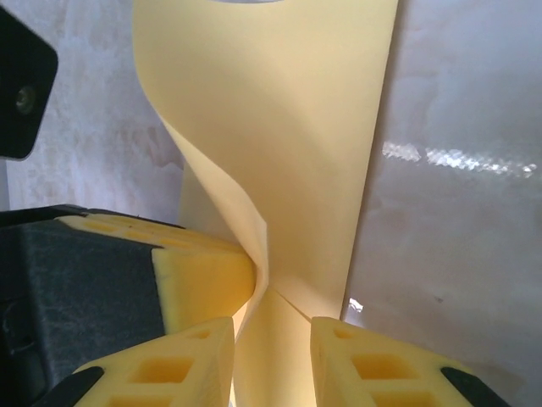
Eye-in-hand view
Distance between end-effector fingertips and the paper at (264, 91) (centimeters)?
Answer: Roughly 7.8 centimetres.
